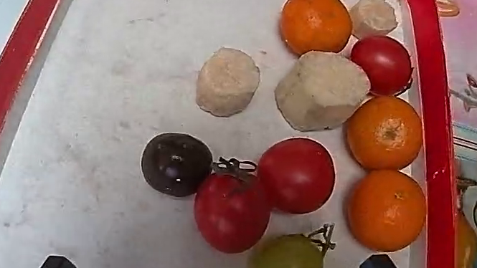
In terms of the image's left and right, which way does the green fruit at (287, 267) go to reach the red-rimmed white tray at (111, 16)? Left
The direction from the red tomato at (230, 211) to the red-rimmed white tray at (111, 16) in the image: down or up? Up
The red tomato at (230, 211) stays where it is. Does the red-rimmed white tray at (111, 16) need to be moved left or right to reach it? Right
